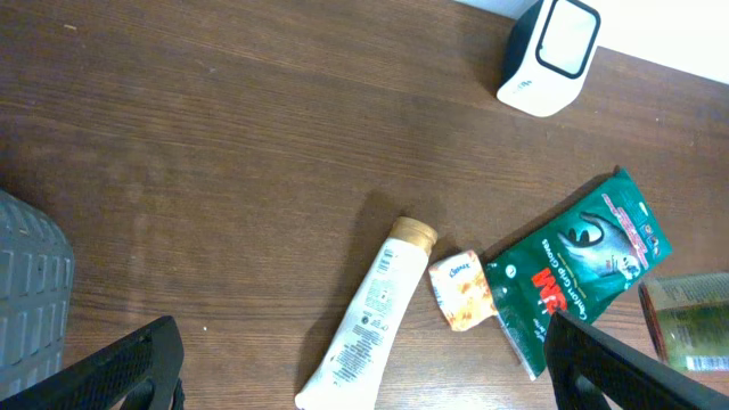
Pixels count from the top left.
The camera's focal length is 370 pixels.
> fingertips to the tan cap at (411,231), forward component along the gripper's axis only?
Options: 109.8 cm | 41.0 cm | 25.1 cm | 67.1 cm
25.1 cm
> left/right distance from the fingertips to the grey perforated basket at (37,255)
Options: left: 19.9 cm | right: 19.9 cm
left: 19.9 cm
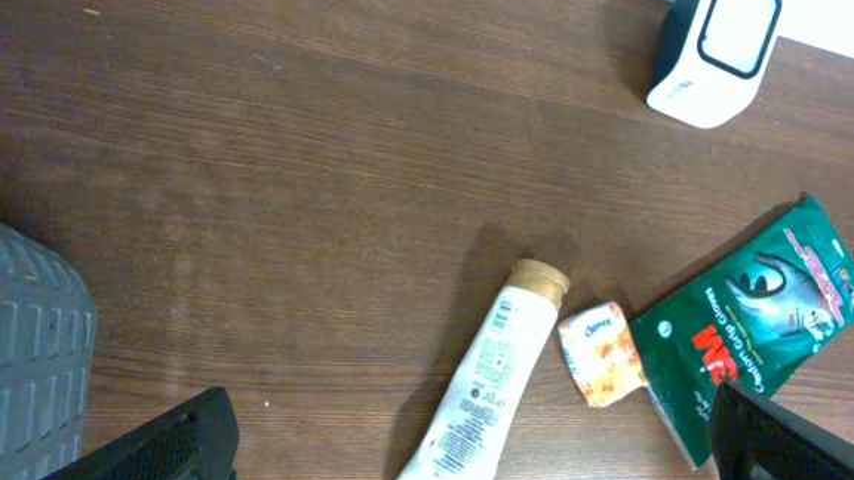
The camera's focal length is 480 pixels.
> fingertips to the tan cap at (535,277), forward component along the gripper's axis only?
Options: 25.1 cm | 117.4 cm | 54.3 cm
25.1 cm
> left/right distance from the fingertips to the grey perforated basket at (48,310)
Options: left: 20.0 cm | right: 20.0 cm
left: 20.0 cm
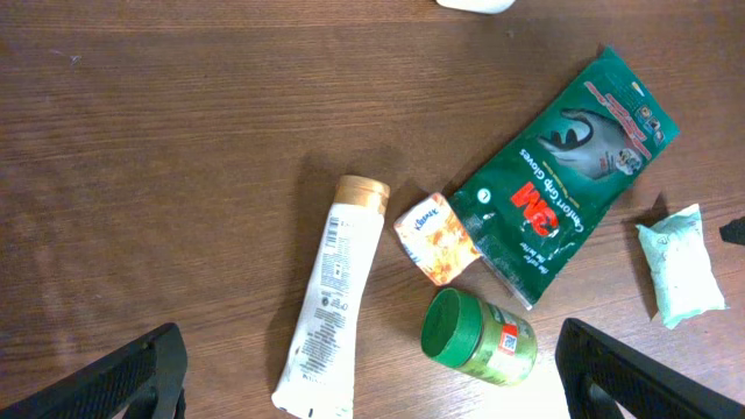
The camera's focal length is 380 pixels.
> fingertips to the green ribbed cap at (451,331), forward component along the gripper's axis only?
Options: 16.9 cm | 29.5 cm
16.9 cm
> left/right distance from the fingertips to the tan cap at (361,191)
Left: 1.0 cm.
